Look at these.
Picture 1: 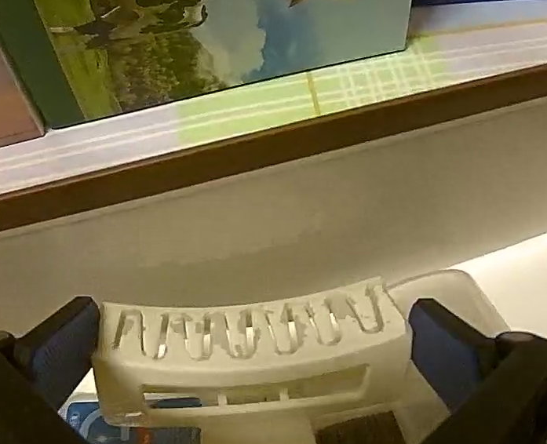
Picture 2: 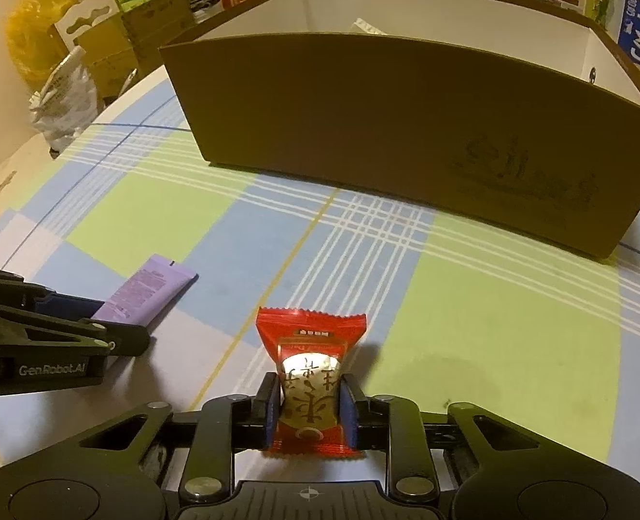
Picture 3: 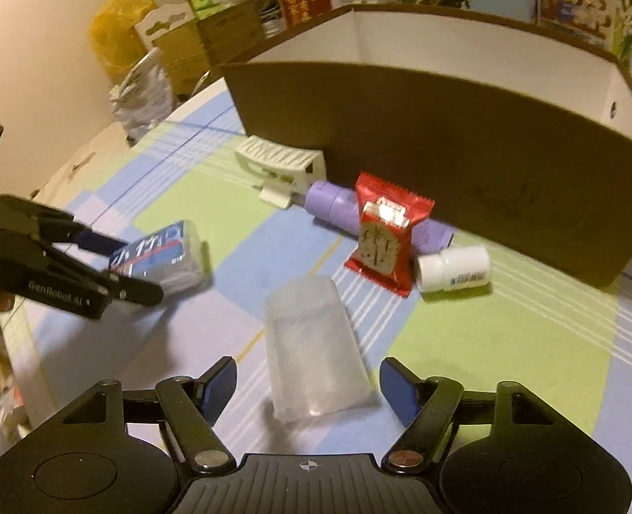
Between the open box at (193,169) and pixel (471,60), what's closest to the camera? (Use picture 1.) The open box at (193,169) is nearer the lens.
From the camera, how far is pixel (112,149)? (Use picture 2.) 14.4 inches or so.
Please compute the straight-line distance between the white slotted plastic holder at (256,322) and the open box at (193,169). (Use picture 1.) About 1.6 inches apart.
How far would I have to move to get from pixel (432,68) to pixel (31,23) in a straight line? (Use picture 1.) It comes to 8.1 inches.
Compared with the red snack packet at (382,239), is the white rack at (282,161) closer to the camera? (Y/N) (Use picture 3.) N
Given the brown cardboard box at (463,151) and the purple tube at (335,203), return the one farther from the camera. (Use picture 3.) The purple tube lies farther out.
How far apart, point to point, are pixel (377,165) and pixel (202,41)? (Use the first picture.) I'd say 5.6 inches.
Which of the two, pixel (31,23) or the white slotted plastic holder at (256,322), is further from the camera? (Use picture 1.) Pixel (31,23) is the farther one.
